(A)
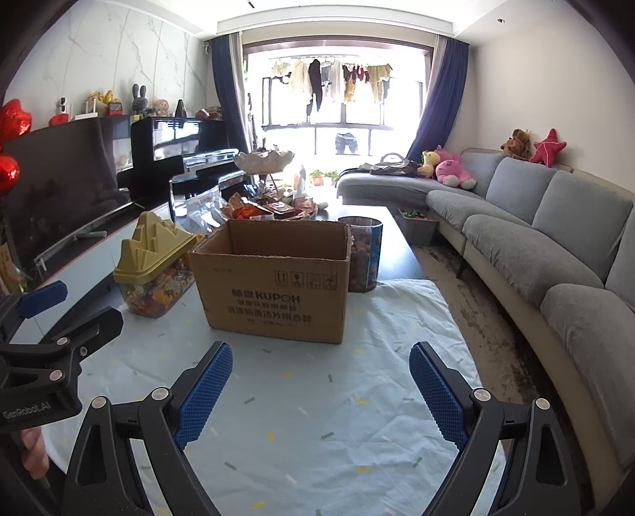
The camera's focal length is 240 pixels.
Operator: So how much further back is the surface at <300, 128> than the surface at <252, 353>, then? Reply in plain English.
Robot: 133.7 in farther.
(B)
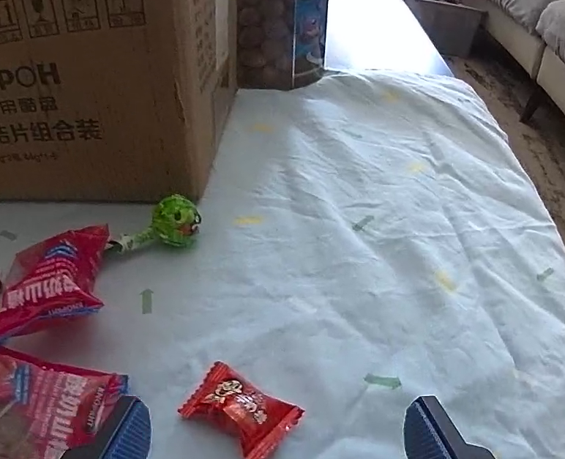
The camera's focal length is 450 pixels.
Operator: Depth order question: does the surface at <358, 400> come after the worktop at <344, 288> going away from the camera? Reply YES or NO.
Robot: NO
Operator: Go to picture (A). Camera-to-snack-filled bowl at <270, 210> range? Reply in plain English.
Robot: Estimated at 26.4 in.
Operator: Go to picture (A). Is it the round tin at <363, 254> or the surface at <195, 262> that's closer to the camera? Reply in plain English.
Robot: Should be the surface at <195, 262>.
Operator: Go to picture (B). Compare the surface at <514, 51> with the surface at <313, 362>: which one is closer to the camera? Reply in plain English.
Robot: Pretty sure it's the surface at <313, 362>.
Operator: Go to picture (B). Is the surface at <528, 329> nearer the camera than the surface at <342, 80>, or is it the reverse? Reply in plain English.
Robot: Closer: the surface at <528, 329>
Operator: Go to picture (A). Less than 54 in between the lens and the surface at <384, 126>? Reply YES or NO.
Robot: NO
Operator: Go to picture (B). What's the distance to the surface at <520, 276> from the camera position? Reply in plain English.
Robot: Maybe 8.5 in.
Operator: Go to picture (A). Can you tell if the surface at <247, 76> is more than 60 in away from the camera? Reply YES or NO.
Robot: YES
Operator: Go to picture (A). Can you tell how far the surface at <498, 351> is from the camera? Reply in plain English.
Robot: 31.6 in or so.
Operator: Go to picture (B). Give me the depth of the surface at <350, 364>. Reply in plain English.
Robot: That's 7.0 in.
